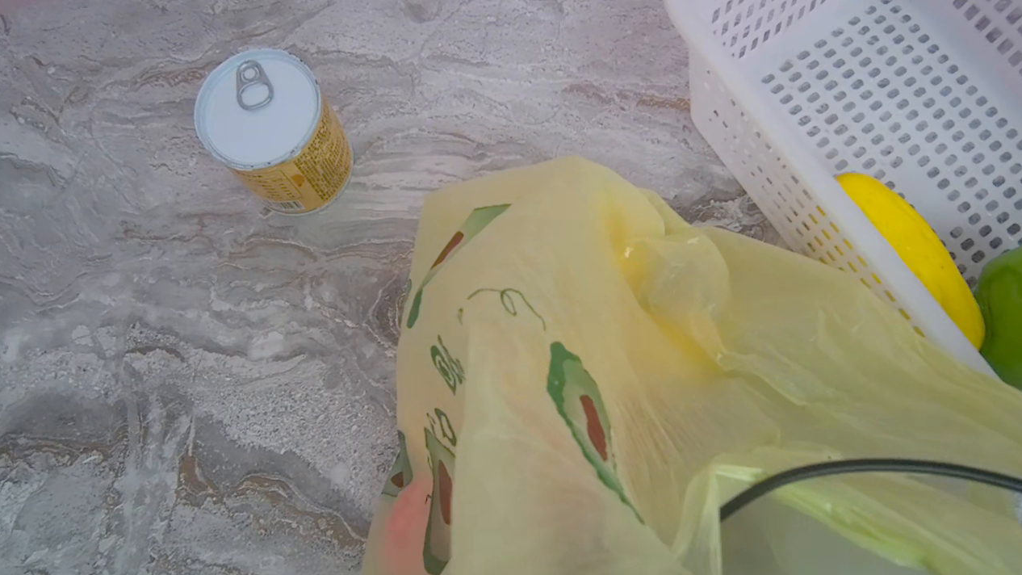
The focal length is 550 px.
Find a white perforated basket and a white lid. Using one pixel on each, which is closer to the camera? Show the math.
White perforated basket: pixel (1008, 34), depth ≈ 36.8 cm
White lid: pixel (249, 135), depth ≈ 32.1 cm
Comparison: 32.1 < 36.8
Closer to the camera: white lid
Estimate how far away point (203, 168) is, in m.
0.384
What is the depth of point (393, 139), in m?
0.386
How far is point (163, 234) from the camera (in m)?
0.373
